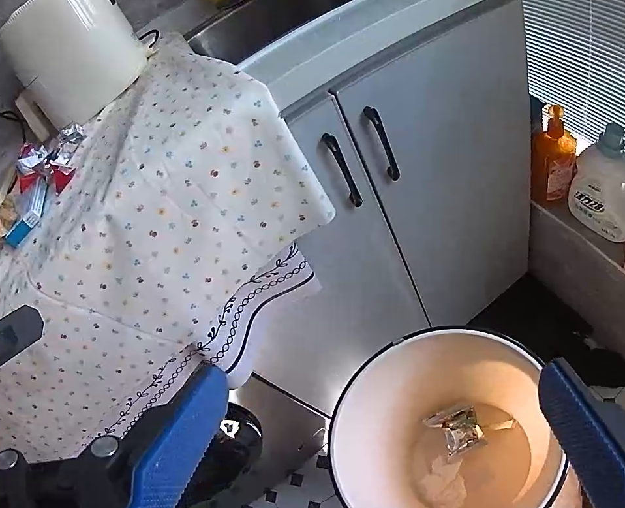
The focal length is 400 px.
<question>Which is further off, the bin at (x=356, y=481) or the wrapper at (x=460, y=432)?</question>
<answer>the wrapper</answer>
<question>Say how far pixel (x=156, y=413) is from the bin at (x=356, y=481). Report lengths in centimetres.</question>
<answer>35.4 cm</answer>
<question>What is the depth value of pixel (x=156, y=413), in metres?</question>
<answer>0.088 m</answer>
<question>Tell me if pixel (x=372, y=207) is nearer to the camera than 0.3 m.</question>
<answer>nope</answer>
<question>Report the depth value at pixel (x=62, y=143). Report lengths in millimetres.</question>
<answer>488 mm</answer>
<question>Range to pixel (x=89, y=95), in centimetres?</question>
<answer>55.6 cm</answer>
